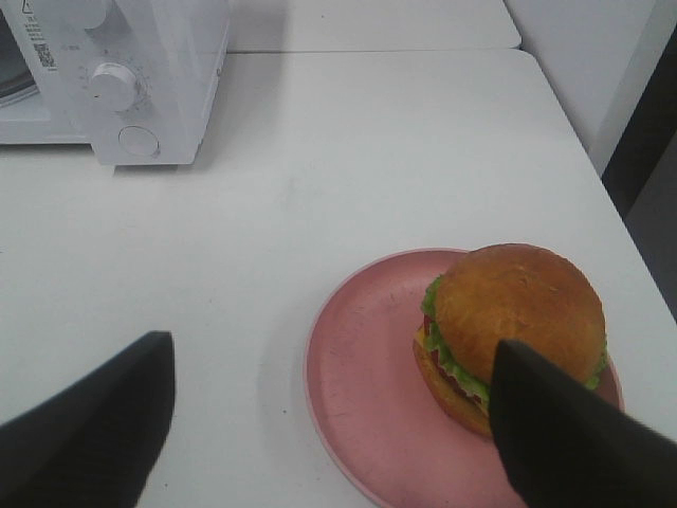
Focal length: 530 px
Query: What's the camera's distance to the microwave at pixel (x=159, y=73)? I need it in centimetres.
Result: 44.7 centimetres
Query: What's the camera's distance to the pink plate at pixel (x=366, y=381)? I need it in centimetres.
Result: 36.0 centimetres
Query: What's the camera's distance to the spot at (x=199, y=97)? I need it in centimetres.
Result: 53.0 centimetres
Query: What's the camera's distance to the spot at (x=351, y=309)? I need it in centimetres.
Result: 39.4 centimetres
Query: What's the camera's distance to the spot at (x=324, y=380)? I need it in centimetres.
Result: 35.9 centimetres
Query: What's the camera's distance to the spot at (x=149, y=69)? I need it in centimetres.
Result: 44.4 centimetres
